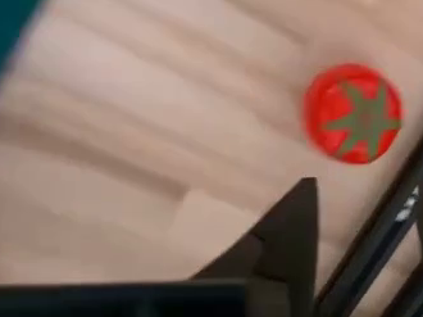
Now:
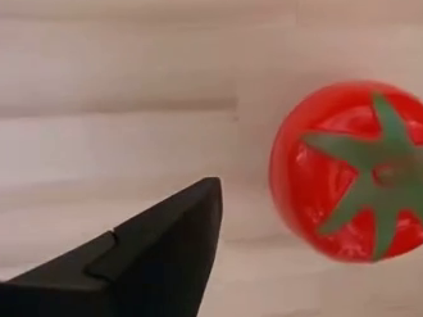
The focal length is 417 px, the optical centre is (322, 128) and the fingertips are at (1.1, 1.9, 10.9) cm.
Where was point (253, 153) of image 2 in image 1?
[301, 75]
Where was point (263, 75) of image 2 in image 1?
[330, 37]
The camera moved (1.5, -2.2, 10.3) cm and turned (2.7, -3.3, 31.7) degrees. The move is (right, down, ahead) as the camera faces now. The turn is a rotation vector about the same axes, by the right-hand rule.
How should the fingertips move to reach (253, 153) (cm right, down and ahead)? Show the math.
In image 1: (301, 75)
Lens distortion: small
Without the rotation = (301, 75) rotated by (-2.7, 3.3, -31.7) degrees = (305, 106)
Shift in x = 305 - 253 = 52 px
Pixels from centre = 305 - 322 = -17 px
Depth = (focal length * move right - pixels from centre * move ahead) / shift = (417 * 1.5 - (-17) * 10.3) / 52 = (625.5 - (-175.1)) / 52 = 800.6 / 52 = 15.4 cm
Right of the camera = (x - centre x) * depth / focal length = (253 - 322) * 15.4 / 417 = -2.5 cm
Down from the camera = (y - centre y) * depth / focal length = (153 - 128) * 15.4 / 417 = 0.9 cm
From the fingertips = (right, down, depth) - fingertips = (-2.5, 0.9, 15.4) - (1.1, 1.9, 10.9) = (-3.6, -1.0, 4.5) cm
Between the fingers? no
